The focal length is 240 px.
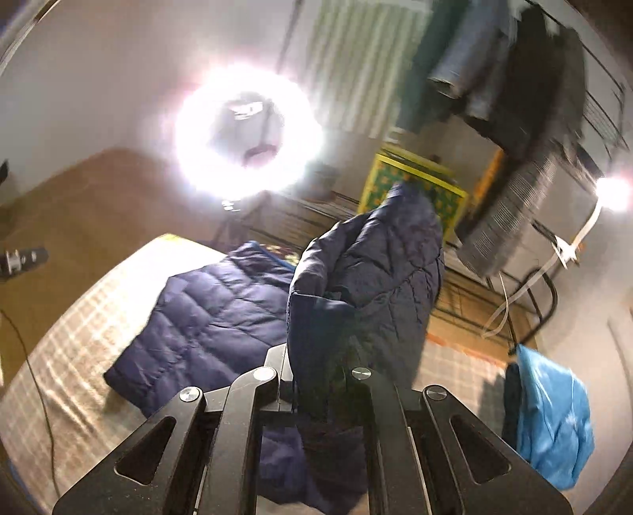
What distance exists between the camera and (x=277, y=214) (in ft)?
3.91

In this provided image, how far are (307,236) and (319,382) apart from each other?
101.4 centimetres

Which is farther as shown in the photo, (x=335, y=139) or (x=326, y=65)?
(x=335, y=139)

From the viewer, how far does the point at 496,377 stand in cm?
35.0

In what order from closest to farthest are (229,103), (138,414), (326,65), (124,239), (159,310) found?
(138,414) → (159,310) → (229,103) → (326,65) → (124,239)

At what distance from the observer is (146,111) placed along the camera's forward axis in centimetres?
137.6

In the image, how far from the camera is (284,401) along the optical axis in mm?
72

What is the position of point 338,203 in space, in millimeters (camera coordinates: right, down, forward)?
(108, -239, 980)

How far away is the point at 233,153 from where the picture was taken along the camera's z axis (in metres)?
0.44

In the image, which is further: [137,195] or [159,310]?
[137,195]

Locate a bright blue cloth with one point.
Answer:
(554, 420)

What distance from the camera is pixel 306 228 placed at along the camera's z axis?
1.14 meters

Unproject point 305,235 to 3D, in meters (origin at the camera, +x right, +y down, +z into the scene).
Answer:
(-0.030, -0.118, 1.094)

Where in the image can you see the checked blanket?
[67,356]

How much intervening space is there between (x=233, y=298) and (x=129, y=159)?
2.03 meters

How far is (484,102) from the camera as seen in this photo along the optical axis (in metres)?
0.41

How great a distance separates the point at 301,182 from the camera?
921 millimetres

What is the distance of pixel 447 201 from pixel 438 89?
384mm

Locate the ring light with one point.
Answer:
[245, 131]

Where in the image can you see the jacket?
(367, 269)

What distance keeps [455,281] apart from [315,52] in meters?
1.25
